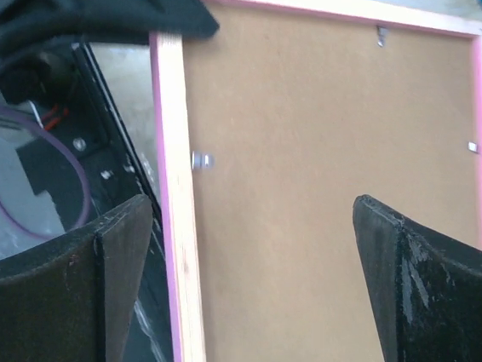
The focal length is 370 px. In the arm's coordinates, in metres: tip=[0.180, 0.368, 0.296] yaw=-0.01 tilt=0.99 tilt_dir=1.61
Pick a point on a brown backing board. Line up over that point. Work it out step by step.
Brown backing board: at (330, 117)
Where the gripper would land: (267, 200)
Offset right in the image ≈ 0.047 m
Offset up in the image ≈ 0.062 m
Image right, in the arm's axes = (cos(yaw), sin(yaw)) = (cos(-0.01), sin(-0.01)) = (1.000, -0.010)
Image up, in the arm's axes = (-sin(yaw), cos(yaw)) = (0.010, 1.000)
Move = offset right × image right + offset up × image up = 0.047 × (1.000, -0.010) + 0.062 × (0.010, 1.000) = (0.048, 0.062) m
Goal = tip + move = (0.180, 0.368) + (0.048, 0.062) = (0.228, 0.430) m
Distance to move = √(0.048² + 0.062²) = 0.078 m
Lined up before moving (within 0.02 m)? 0.078 ≥ 0.02, so no
